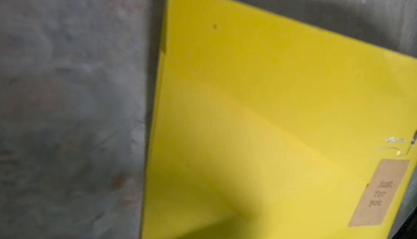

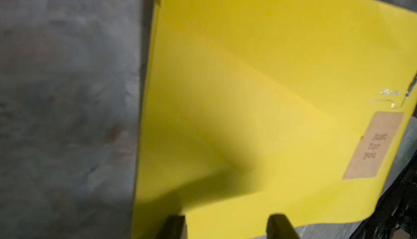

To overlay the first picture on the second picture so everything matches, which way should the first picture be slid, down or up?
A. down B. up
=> B. up
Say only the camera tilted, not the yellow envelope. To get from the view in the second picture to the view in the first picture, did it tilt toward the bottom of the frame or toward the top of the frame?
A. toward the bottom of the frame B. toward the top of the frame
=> B. toward the top of the frame
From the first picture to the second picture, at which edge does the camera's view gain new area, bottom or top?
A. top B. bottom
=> B. bottom
